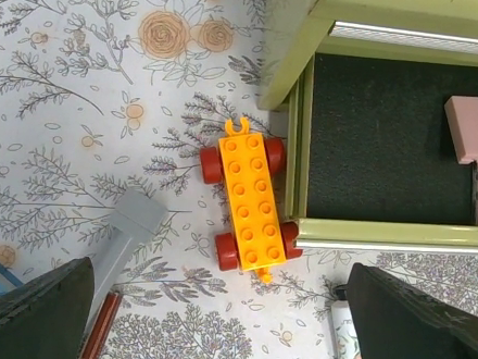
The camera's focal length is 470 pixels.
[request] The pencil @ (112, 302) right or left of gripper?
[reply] left
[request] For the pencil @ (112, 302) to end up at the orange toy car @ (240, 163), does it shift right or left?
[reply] right
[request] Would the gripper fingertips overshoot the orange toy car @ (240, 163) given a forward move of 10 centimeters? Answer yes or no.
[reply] No.
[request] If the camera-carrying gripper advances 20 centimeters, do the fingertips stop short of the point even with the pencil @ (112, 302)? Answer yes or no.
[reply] No.
